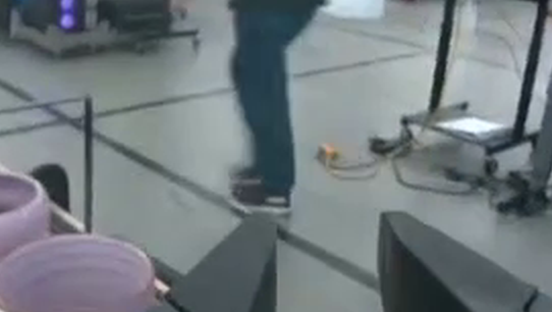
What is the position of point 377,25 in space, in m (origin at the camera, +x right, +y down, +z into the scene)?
(0.917, -1.183, 5.962)

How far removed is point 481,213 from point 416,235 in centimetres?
289.9

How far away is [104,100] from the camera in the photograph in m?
3.874

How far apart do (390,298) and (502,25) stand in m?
5.293

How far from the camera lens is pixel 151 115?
3.722 metres

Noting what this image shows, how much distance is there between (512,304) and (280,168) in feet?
8.471

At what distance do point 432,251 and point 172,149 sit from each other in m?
3.213

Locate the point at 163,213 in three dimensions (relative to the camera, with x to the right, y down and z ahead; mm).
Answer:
(-451, 226, 2667)

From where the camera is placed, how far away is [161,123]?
3.587 metres

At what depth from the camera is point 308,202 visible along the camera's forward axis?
283.4cm

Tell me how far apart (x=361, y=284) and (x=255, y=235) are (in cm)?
224.5

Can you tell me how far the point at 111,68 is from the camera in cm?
451.8

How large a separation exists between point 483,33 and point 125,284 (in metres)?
5.207

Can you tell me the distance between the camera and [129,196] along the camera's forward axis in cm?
278.1

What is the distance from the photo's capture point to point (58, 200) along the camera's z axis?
0.757 m

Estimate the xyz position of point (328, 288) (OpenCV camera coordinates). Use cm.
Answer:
(17.5, 44.0, 224.6)

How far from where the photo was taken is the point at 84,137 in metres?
3.037

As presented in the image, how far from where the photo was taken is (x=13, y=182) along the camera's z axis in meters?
0.452
